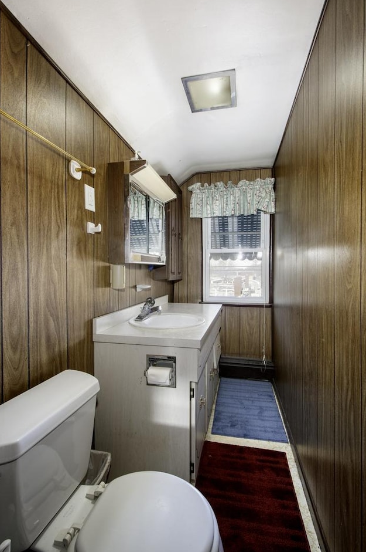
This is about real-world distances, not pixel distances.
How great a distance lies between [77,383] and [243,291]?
241 cm

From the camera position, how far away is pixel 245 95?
175cm

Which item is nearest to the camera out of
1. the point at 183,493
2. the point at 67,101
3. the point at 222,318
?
the point at 183,493

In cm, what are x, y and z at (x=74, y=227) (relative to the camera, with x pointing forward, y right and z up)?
(135, -56, 25)

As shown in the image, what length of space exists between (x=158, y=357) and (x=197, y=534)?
75cm

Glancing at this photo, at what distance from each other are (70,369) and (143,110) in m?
1.64

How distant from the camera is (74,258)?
4.41 feet

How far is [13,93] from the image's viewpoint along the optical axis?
982 mm

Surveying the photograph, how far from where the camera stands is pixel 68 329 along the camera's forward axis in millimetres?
1308

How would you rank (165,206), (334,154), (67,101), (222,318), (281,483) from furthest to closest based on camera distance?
(222,318) > (165,206) > (281,483) > (67,101) > (334,154)

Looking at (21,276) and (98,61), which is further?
(98,61)

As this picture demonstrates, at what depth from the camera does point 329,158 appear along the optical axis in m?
1.07

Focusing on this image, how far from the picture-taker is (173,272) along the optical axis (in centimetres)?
271

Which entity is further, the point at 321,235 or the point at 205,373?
the point at 205,373

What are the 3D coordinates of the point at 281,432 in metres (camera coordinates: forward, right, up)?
(1.98, 0.74, -1.17)

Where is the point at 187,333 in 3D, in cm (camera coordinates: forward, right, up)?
(149, 2, -33)

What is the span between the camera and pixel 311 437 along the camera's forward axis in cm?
132

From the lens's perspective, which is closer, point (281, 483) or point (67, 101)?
point (67, 101)

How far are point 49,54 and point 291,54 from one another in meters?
1.21

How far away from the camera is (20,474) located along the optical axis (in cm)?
69

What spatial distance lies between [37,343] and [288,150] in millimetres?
2133

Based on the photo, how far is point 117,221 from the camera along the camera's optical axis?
165 cm

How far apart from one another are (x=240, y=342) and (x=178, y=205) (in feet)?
5.70
